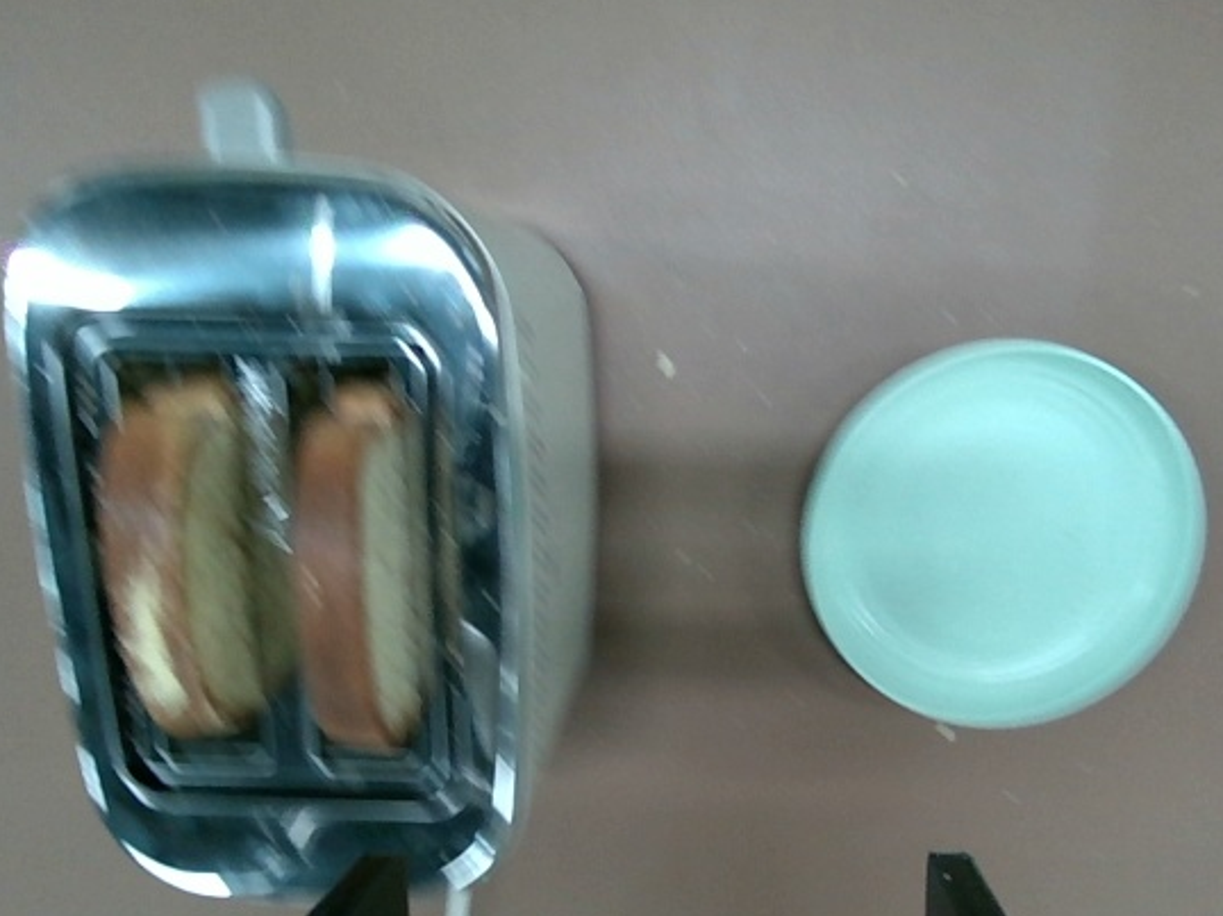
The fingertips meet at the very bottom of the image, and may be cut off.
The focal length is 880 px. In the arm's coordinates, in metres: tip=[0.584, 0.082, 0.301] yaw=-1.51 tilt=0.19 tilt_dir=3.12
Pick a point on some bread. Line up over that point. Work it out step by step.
Bread: pixel (362, 596)
Going straight down, the gripper lands at: (713, 498)
Gap right in the image ≈ -0.091 m
Gap up in the image ≈ 0.026 m (as if seen from straight overhead; perspective puts the point's pixel below the landing spot)
Image right, in the arm's axes = (cos(yaw), sin(yaw)) = (cos(-1.51), sin(-1.51)) = (0.061, -0.998)
Image up, in the arm's axes = (-sin(yaw), cos(yaw)) = (0.998, 0.061)
Move = gap right × image right + gap up × image up = -0.091 × (0.061, -0.998) + 0.026 × (0.998, 0.061) = (0.020, 0.092) m
New position = tip + move = (0.584, 0.082) + (0.020, 0.092) = (0.604, 0.174) m
Length of the move = √(0.020² + 0.092²) = 0.094 m
Lined up before the move (within 0.02 m)? 0.094 ≥ 0.02, so no
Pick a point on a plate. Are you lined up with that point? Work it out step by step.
Plate: pixel (1003, 535)
Going straight down, the gripper lands at: (713, 498)
Gap right in the image ≈ 0.151 m
Gap up in the image ≈ -0.022 m
Image right, in the arm's axes = (cos(yaw), sin(yaw)) = (cos(-1.51), sin(-1.51)) = (0.061, -0.998)
Image up, in the arm's axes = (-sin(yaw), cos(yaw)) = (0.998, 0.061)
Move = gap right × image right + gap up × image up = 0.151 × (0.061, -0.998) + (-0.022) × (0.998, 0.061) = (-0.013, -0.152) m
New position = tip + move = (0.584, 0.082) + (-0.013, -0.152) = (0.571, -0.070) m
Length of the move = √((-0.013)² + (-0.152)²) = 0.153 m
Lined up (within 0.02 m)? 0.153 ≥ 0.02, so no
